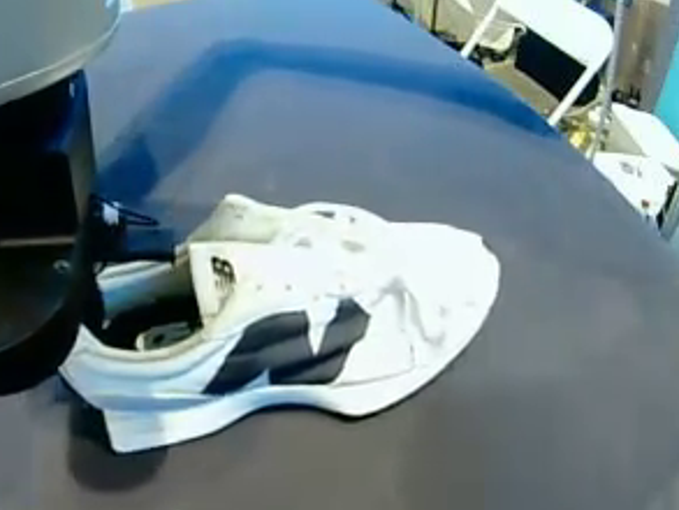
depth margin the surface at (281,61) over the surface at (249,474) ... 39 cm
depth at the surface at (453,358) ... 34 cm
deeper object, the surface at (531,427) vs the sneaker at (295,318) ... the surface at (531,427)
